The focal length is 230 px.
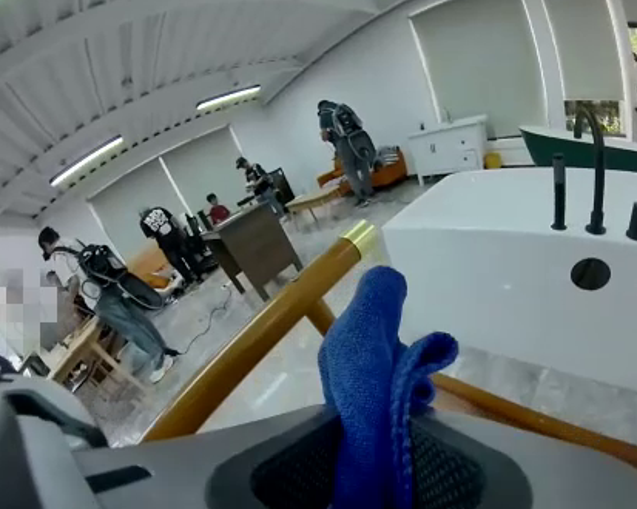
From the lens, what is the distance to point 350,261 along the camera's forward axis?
19.4 centimetres

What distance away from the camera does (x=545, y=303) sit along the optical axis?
47.4 cm

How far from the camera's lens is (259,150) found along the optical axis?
17.854ft

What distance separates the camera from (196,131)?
4.501m

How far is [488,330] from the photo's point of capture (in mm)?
693

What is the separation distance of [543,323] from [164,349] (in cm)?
278.2

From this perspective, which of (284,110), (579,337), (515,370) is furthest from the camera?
(284,110)

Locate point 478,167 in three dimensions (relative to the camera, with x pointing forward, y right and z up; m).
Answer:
(2.452, 1.931, 1.176)

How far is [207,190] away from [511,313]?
5380 millimetres

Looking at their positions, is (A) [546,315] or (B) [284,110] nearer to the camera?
(A) [546,315]

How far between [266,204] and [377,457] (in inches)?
74.79

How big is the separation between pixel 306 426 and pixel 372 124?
14.127 ft

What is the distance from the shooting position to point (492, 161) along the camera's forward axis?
2.418 metres

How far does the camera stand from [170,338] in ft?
8.041

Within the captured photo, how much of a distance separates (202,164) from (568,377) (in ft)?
19.006

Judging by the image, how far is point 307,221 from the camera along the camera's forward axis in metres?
3.937

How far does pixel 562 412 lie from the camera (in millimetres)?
385

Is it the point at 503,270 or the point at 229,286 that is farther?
the point at 229,286

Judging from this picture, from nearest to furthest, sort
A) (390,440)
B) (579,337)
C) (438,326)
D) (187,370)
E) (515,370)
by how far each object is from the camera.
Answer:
(390,440) < (579,337) < (515,370) < (438,326) < (187,370)

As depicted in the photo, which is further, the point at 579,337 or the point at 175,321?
the point at 175,321

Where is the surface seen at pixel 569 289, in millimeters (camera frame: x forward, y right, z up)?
(400, 668, -68)

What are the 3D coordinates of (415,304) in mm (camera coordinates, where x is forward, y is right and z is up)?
(942, 420, -216)

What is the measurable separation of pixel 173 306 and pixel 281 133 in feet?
13.606
